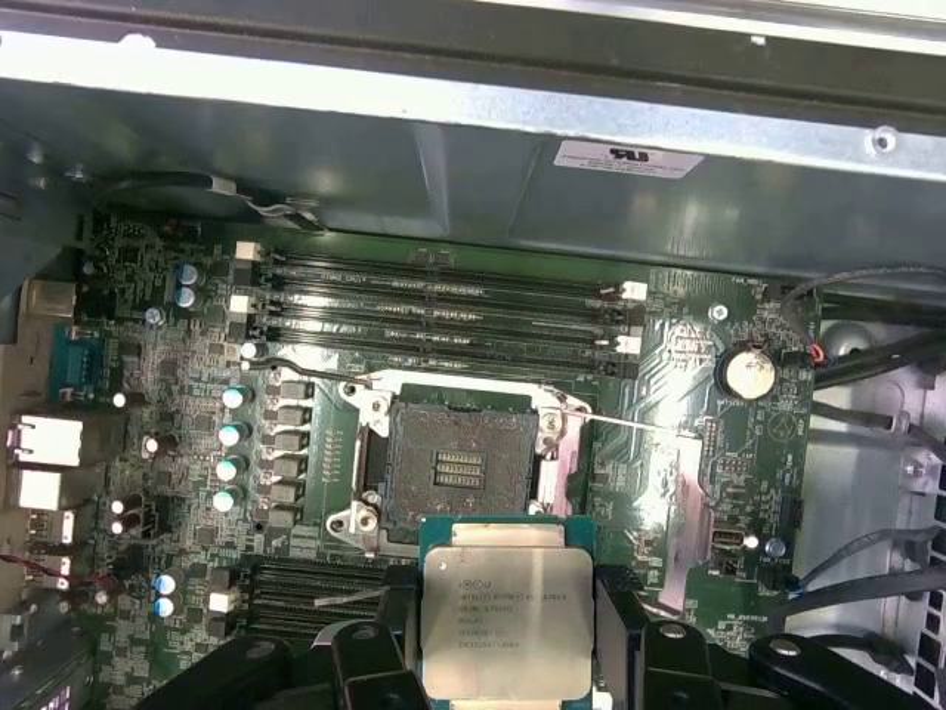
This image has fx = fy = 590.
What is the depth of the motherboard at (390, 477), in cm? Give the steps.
Physical span ≈ 28.7 cm
Endpoints: (110, 461), (801, 501)
Span in the image = √((801 - 110)² + (501 - 461)²) = 692 px
Depth = focal length × physical span / span in the image = 590 × 28.7 / 692 = 24.5 cm
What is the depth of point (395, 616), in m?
0.119
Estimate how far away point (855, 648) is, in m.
0.251
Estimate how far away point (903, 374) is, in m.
0.264
